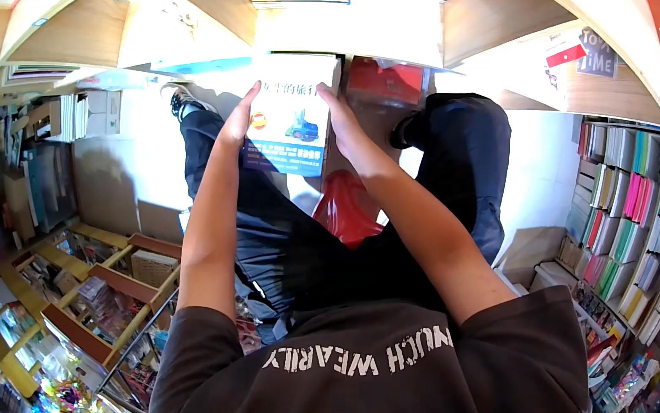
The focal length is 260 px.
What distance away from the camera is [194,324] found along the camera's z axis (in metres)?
0.253

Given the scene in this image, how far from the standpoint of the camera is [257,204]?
0.563 meters

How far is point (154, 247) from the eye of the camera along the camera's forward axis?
986 mm

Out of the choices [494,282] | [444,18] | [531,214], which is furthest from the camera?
[531,214]

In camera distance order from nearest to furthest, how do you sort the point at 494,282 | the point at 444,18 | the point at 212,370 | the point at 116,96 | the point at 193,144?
the point at 212,370
the point at 494,282
the point at 444,18
the point at 193,144
the point at 116,96

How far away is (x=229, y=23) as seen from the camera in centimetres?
31.1

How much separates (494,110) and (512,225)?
0.937m

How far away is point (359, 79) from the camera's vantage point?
67.7cm

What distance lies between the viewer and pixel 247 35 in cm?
39.9

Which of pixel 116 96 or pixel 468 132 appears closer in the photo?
pixel 468 132

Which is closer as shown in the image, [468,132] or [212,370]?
[212,370]

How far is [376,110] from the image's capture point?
2.886 feet

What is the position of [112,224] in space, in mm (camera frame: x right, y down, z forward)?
(-1282, 131, 1133)

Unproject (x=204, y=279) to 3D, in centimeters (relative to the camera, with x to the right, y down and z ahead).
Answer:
(-16.8, 10.2, 31.3)

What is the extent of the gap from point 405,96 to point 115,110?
4.052 feet

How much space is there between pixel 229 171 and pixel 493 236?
492mm

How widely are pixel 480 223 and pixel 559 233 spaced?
3.907 feet

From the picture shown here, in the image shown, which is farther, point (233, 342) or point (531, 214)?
point (531, 214)

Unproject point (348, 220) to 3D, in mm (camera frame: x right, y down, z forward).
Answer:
(48, 37, 676)

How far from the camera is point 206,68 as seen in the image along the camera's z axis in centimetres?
63.1

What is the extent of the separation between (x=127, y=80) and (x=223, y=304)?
3.063 feet

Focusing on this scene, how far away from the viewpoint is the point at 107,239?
964 millimetres

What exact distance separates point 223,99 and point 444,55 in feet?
2.659
